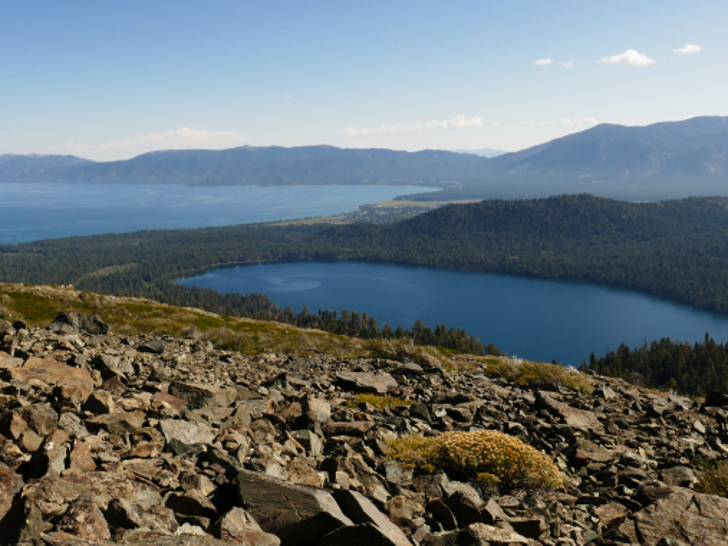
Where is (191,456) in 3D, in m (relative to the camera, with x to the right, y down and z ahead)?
(-3.99, 4.23, 11.96)

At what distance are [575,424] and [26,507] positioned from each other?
20468mm

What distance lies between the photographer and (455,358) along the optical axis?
167 ft

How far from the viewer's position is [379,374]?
2863 cm

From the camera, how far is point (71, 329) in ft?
101

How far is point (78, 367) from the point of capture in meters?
17.3

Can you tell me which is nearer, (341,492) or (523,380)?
(341,492)

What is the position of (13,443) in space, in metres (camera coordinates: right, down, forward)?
(-7.32, 3.59, 10.35)

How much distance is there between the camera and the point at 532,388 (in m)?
33.4

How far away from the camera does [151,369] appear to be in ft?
67.8

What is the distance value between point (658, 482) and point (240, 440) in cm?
1166

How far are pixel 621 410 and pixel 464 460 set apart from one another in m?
16.3

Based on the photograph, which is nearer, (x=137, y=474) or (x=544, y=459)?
(x=137, y=474)

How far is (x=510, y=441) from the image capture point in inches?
615

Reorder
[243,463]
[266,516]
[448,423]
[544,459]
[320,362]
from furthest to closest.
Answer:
[320,362] → [448,423] → [544,459] → [243,463] → [266,516]

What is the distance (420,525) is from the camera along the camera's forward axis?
35.3ft

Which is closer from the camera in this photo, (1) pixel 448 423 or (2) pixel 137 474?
(2) pixel 137 474

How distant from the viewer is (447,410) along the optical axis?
23216mm

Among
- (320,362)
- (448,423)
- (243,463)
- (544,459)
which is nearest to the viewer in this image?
(243,463)

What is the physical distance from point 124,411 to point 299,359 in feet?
68.1

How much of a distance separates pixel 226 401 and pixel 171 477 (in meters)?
7.73

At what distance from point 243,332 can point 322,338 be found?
8.18m

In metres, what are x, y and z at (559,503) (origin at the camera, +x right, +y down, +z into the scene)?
(4.55, 5.55, 13.83)
